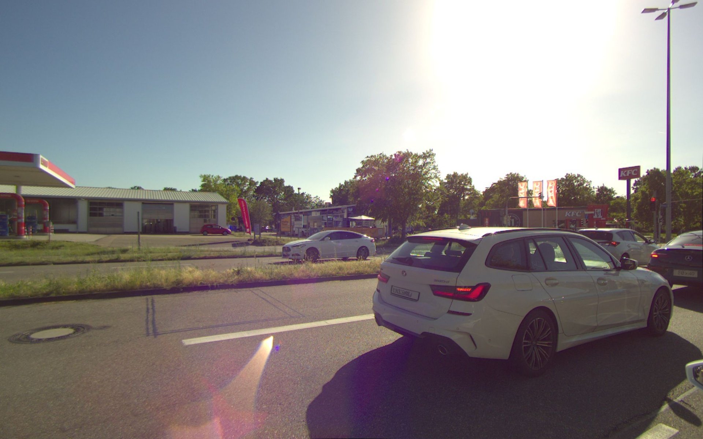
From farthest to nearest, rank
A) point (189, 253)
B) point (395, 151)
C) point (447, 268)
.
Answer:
point (395, 151) > point (189, 253) > point (447, 268)

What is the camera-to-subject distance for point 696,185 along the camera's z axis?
65535mm

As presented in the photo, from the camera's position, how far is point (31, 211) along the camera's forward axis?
35303 millimetres

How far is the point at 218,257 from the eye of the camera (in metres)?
18.0

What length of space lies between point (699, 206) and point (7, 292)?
289 ft

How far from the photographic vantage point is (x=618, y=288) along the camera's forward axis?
448 cm

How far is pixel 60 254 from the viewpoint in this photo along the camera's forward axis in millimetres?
17332

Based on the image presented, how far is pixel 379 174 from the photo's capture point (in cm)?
3422

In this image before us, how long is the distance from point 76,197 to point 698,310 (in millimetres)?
57407

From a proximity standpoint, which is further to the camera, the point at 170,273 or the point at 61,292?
the point at 170,273

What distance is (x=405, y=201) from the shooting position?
3140 centimetres

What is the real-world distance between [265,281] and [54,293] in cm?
395

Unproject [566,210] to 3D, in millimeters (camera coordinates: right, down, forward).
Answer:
(43034, -2316, 73158)

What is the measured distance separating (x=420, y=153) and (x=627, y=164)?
70687mm

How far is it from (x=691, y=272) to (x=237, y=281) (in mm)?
9824

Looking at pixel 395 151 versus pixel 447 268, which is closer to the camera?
pixel 447 268

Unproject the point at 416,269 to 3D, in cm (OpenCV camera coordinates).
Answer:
(62, 46, 362)

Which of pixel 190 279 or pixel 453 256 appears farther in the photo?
pixel 190 279

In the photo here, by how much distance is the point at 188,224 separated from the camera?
173ft

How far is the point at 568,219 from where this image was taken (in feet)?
240

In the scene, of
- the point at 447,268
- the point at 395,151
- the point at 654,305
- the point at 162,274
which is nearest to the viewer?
the point at 447,268

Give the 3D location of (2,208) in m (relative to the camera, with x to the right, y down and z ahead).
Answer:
(-27.05, -1.00, 27.74)

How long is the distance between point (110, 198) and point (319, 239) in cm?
4399
